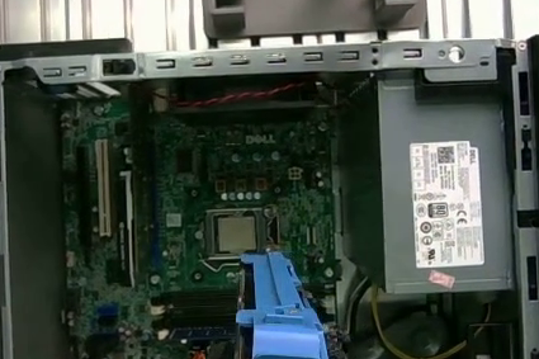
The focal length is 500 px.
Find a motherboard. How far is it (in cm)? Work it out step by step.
Position in the image: (171, 193)
Edge pixels: (66, 234), (334, 227)
Size in the image = √((334 - 66)² + (234 - 227)²) = 268 px
True size ≈ 24.1 cm
Depth = focal length × true size / size in the image = 500 × 24.1 / 268 = 45.0 cm
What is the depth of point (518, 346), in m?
0.305
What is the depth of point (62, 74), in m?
0.298
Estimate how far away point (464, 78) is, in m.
0.299
